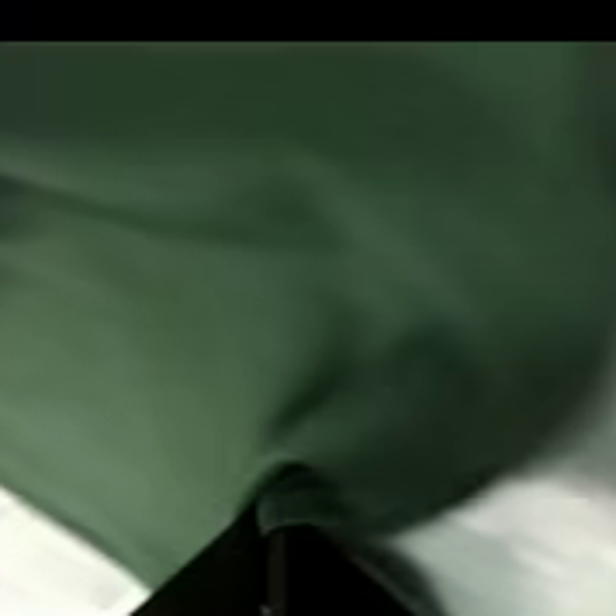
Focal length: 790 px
What's the distance from my viewpoint to pixel (534, 506)? Tell me briefly. 15.5cm, roughly.
More than 30cm between the camera and pixel (482, 548)? Write 1 for yes and 0 for no. 0
Tell me the distance from the viewpoint to pixel (610, 583). Tell me briefly. Somewhere near 15.3cm.
depth check: pixel (510, 600) beyond pixel (576, 444)? Write 1 for yes and 0 for no. 1
How far apart are pixel (482, 548) and pixel (513, 517) in real space, point to point? Tell me briefly. approx 1.5cm
Estimate the distance between the camera and pixel (607, 562). Tell me briefly. Roughly 15.1cm.
